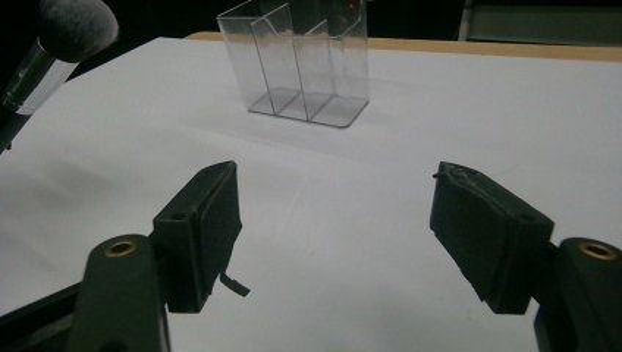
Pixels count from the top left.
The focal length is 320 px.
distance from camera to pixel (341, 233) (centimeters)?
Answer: Close to 21.3 centimeters.
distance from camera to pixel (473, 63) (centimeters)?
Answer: Close to 36.2 centimeters.
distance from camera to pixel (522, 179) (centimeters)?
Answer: Close to 22.4 centimeters.
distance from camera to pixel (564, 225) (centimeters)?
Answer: Close to 19.2 centimeters.
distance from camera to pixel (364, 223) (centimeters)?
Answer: Close to 21.7 centimeters.
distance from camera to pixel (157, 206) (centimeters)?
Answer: Close to 26.2 centimeters.
